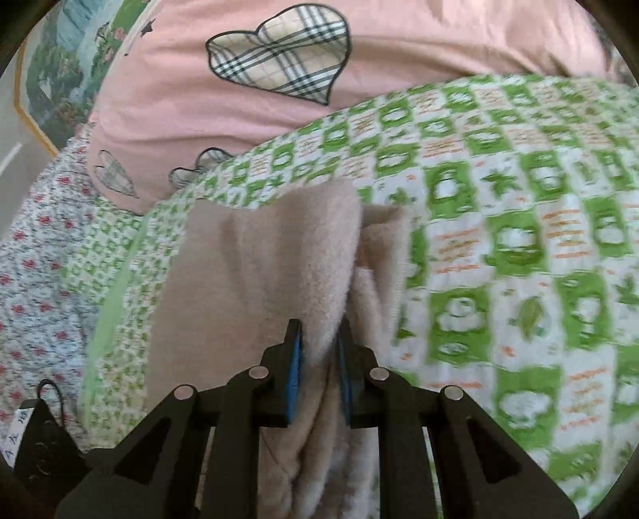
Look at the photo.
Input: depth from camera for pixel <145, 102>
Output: approx. 290 millimeters
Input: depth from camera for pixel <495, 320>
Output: approx. 102 millimeters
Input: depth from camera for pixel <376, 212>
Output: approx. 172 millimeters
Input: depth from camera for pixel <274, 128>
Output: approx. 341 millimeters
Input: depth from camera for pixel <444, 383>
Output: approx. 104 millimeters
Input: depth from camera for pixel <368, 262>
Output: approx. 151 millimeters
